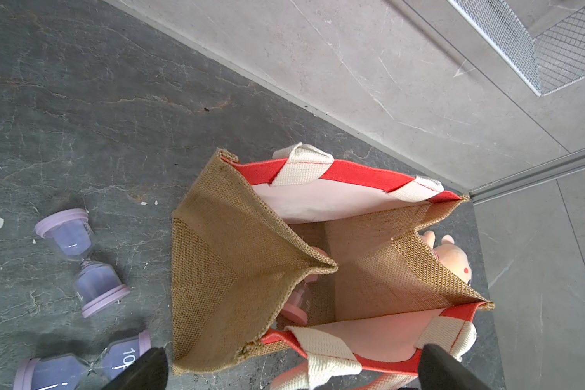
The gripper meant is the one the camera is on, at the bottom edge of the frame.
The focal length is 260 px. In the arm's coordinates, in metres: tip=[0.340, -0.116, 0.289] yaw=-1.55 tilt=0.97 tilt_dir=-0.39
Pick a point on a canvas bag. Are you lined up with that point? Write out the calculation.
Canvas bag: at (254, 214)
Where the gripper would land if it went straight down: (180, 342)
Gap right in the picture: about 0.008 m
Gap up in the picture: about 0.083 m
Picture right, in the arm's axes = (cos(yaw), sin(yaw)) = (cos(-1.55), sin(-1.55)) = (0.021, -1.000)
Picture up, in the arm's axes = (-sin(yaw), cos(yaw)) = (1.000, 0.021)
Move = gap right * picture right + gap up * picture up = 0.008 * (0.021, -1.000) + 0.083 * (1.000, 0.021) = (0.083, -0.006) m
Target = tip + move = (0.340, -0.116) + (0.083, -0.006) = (0.423, -0.122) m
Length of the move = sqrt(0.083^2 + (-0.006)^2) = 0.083 m
Lined up (within 0.02 m)? 0.083 >= 0.02, so no
